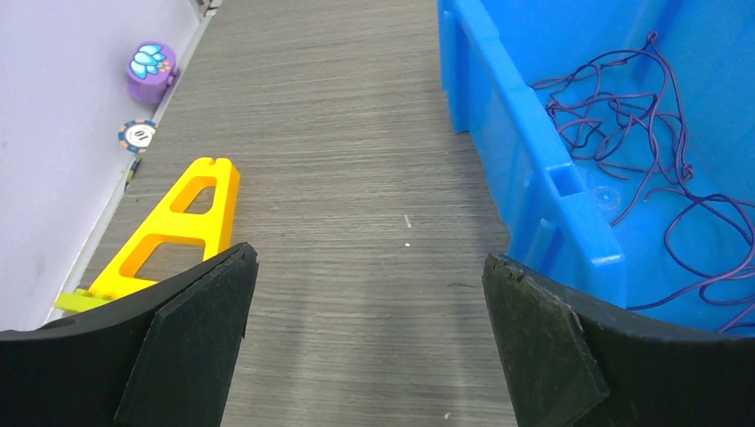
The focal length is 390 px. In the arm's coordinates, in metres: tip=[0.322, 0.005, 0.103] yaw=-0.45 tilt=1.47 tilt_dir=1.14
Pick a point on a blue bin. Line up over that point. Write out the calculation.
Blue bin: at (515, 42)
Spot straight below the gripper: (400, 332)
Offset right in the picture ≈ 0.094 m
Offset up in the picture ≈ 0.178 m
Picture right, in the arm's axes = (cos(yaw), sin(yaw)) = (cos(-0.45), sin(-0.45)) = (0.900, -0.435)
Picture up, in the arm's axes = (-sin(yaw), cos(yaw)) = (0.435, 0.900)
Move = offset right × picture right + offset up × picture up = 0.094 × (0.900, -0.435) + 0.178 × (0.435, 0.900) = (0.162, 0.119) m
New position = tip + move = (0.322, 0.005) + (0.162, 0.119) = (0.484, 0.124) m
Length of the move = √(0.162² + 0.119²) = 0.201 m
Lined up before moving (within 0.02 m)? 0.201 ≥ 0.02, so no
